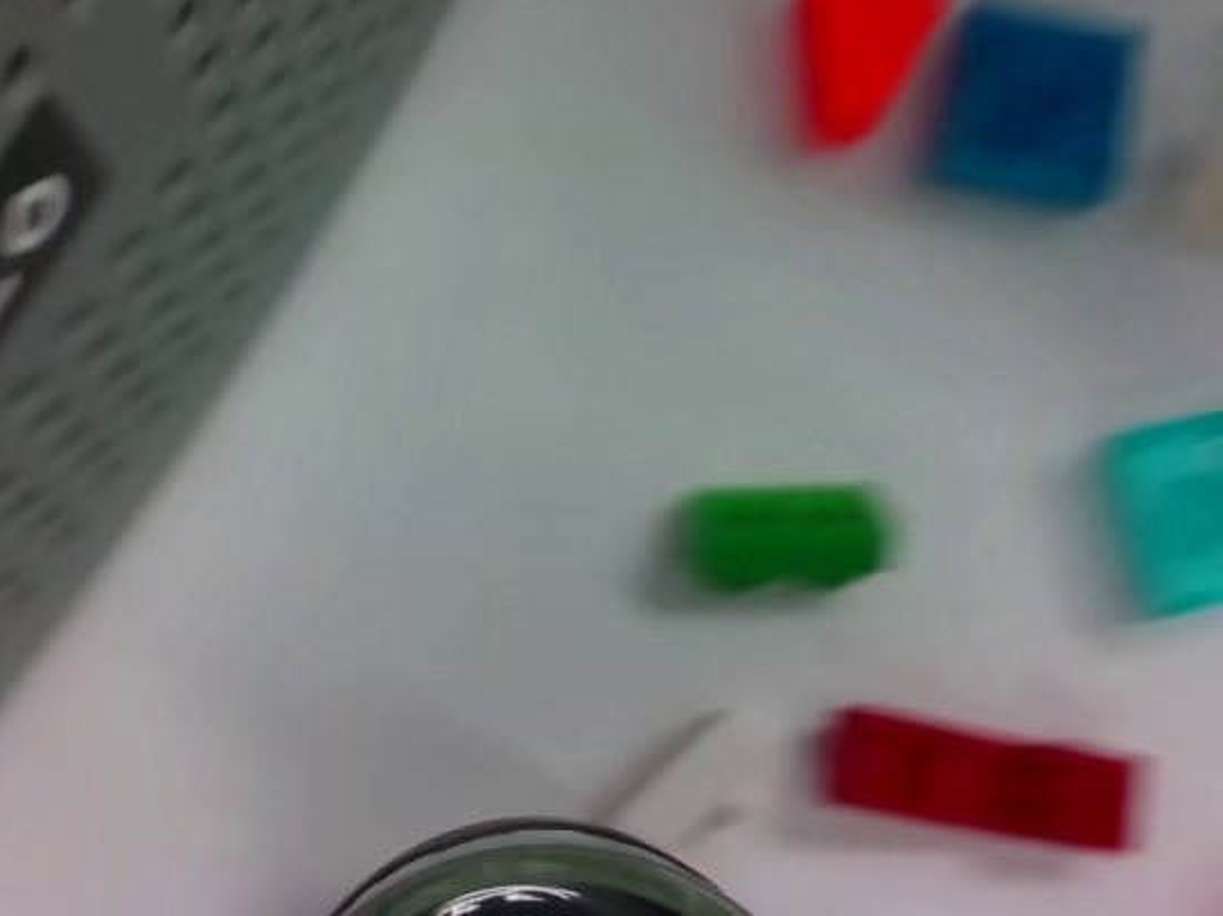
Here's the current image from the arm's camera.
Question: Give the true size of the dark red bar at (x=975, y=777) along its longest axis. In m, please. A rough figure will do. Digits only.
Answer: 0.06

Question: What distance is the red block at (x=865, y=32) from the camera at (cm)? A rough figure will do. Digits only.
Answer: 26

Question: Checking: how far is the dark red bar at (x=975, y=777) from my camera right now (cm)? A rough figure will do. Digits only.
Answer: 23

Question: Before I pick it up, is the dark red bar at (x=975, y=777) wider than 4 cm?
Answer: no

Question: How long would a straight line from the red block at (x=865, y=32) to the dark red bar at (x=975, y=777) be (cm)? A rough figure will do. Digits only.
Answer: 14

